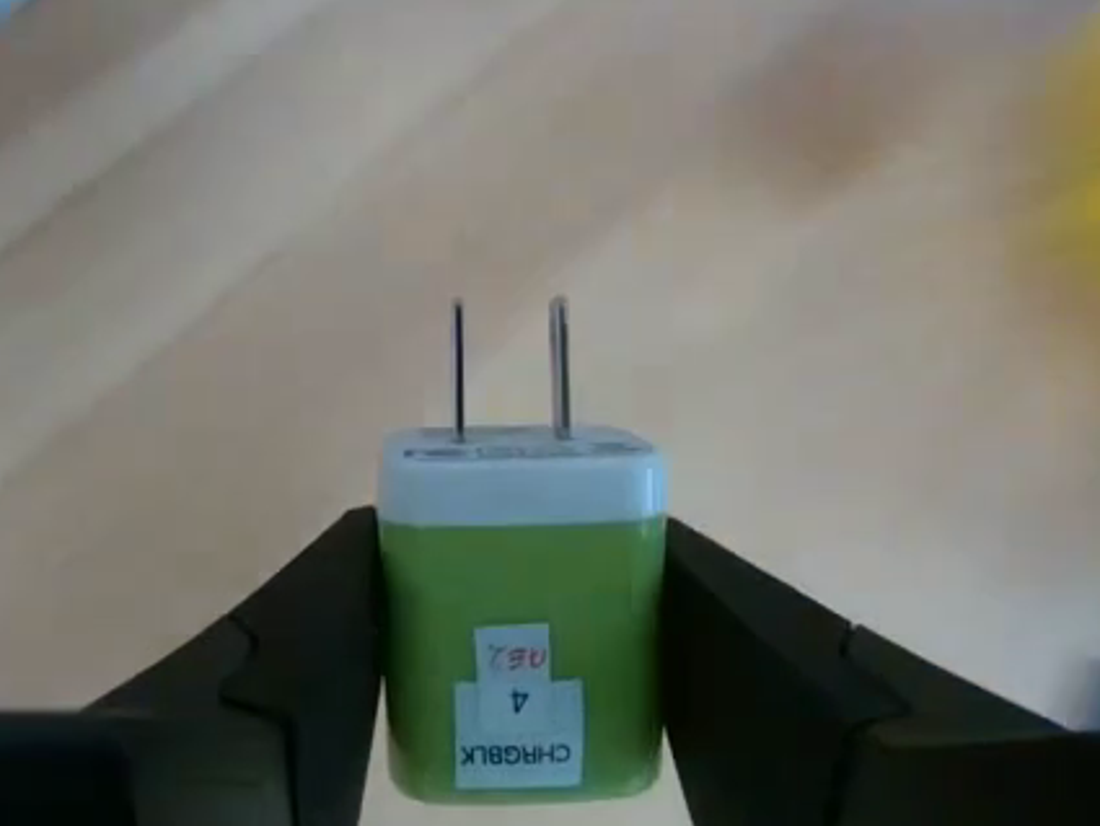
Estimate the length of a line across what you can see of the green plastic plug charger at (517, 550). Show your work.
Actual size ≈ 3.0 cm
Endpoints: (381, 550), (663, 550)
Size in pixels = 663 - 381 = 282 px
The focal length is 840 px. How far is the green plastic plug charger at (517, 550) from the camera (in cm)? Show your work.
Distance = focal length * actual size / size in pixels = 840 * 3.0 / 282 = 8.9 cm
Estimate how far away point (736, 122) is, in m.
0.224
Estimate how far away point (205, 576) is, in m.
0.160
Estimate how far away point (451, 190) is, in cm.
18.8
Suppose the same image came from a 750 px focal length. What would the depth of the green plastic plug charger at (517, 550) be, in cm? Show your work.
Distance = focal length * actual size / size in pixels = 750 * 3.0 / 282 = 8.0 cm
